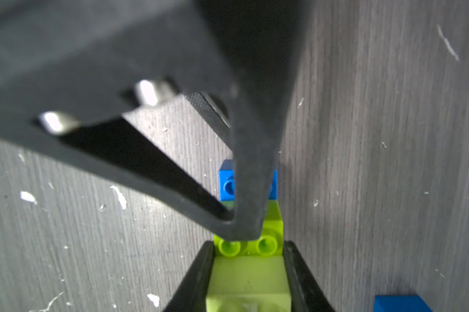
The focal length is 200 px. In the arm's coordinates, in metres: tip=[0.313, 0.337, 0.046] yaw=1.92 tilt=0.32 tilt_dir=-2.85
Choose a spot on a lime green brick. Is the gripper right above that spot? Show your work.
Lime green brick: pixel (249, 286)
Spot straight below the gripper: (256, 250)
Error right in the image ≈ -0.003 m
Error up in the image ≈ 0.001 m
Image right, in the arm's axes = (cos(yaw), sin(yaw)) = (cos(1.92), sin(1.92)) = (-0.342, 0.940)
Image up, in the arm's axes = (-sin(yaw), cos(yaw)) = (-0.940, -0.342)
Move = error right × image right + error up × image up = -0.003 × (-0.342, 0.940) + 0.001 × (-0.940, -0.342) = (0.000, -0.003) m
Goal = tip + move = (0.313, 0.337) + (0.000, -0.003) = (0.313, 0.334) m
Length of the move = √(0.000² + (-0.003)²) = 0.003 m
Lined up (within 0.02 m)? 0.003 < 0.02, so yes
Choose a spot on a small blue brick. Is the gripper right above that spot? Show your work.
Small blue brick: pixel (414, 300)
Spot straight below the gripper: (256, 250)
Error right in the image ≈ 0.109 m
Error up in the image ≈ -0.057 m
Image right, in the arm's axes = (cos(yaw), sin(yaw)) = (cos(1.92), sin(1.92)) = (-0.342, 0.940)
Image up, in the arm's axes = (-sin(yaw), cos(yaw)) = (-0.940, -0.342)
Move = error right × image right + error up × image up = 0.109 × (-0.342, 0.940) + (-0.057) × (-0.940, -0.342) = (0.016, 0.122) m
Goal = tip + move = (0.313, 0.337) + (0.016, 0.122) = (0.329, 0.459) m
Length of the move = √(0.016² + 0.122²) = 0.123 m
Lined up (within 0.02 m)? 0.123 ≥ 0.02, so no
